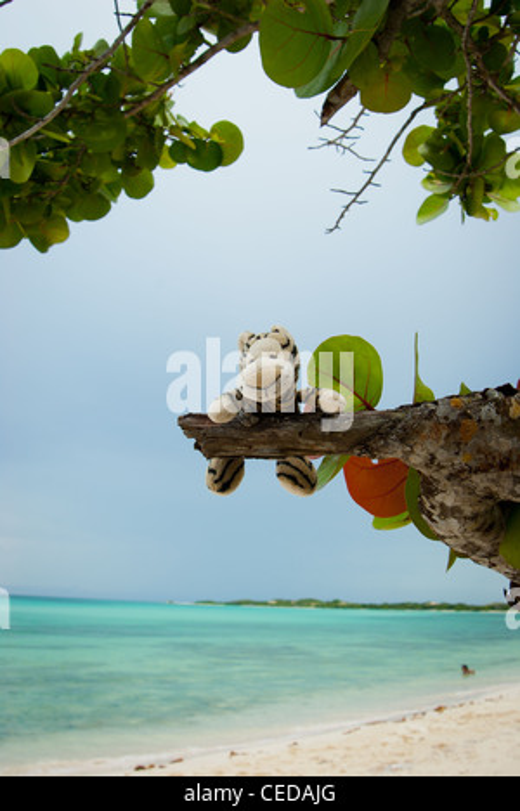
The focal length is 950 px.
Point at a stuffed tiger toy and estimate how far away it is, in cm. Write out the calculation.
Pixel: (269, 399)
Edge pixels: (234, 491), (279, 326)
Apparent span = √((279 − 234)² + (491 − 326)²) = 171 px
True span ≈ 20.7 cm
Distance from the camera = focal length × true span / apparent span = 950 × 20.7 / 171 = 115.0 cm
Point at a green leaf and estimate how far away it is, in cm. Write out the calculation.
Pixel: (340, 371)
Edge pixels: (318, 347), (382, 394)
Apparent span = √((382 − 318)² + (394 − 347)²) = 79 px
True span ≈ 11.1 cm
Distance from the camera = focal length × true span / apparent span = 950 × 11.1 / 79 = 133.5 cm
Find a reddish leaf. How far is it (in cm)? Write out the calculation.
Pixel: (378, 486)
Edge pixels: (347, 463), (406, 508)
Apparent span = √((406 − 347)² + (508 − 463)²) = 74 px
True span ≈ 10.9 cm
Distance from the camera = focal length × true span / apparent span = 950 × 10.9 / 74 = 139.9 cm
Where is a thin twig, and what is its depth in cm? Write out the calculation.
Pixel: (195, 66)
Edge pixels: (127, 116), (257, 23)
Apparent span = √((257 − 127)² + (116 − 23)²) = 160 px
True span ≈ 23.2 cm
Distance from the camera = focal length × true span / apparent span = 950 × 23.2 / 160 = 137.8 cm
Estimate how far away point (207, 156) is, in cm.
173.0
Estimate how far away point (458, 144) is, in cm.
171.0
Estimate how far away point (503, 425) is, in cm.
116.0
